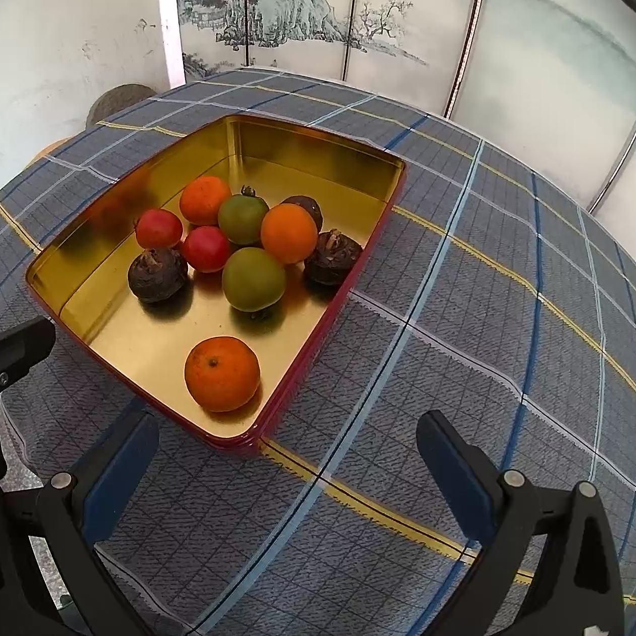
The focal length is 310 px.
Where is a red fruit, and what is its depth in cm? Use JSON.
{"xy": [204, 249], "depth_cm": 18.3}
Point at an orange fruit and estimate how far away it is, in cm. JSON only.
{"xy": [221, 369], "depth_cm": 13.9}
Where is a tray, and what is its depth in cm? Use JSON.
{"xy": [79, 280], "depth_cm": 19.0}
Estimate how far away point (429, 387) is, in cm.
16.7
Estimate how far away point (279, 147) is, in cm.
25.5
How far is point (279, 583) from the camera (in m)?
0.111
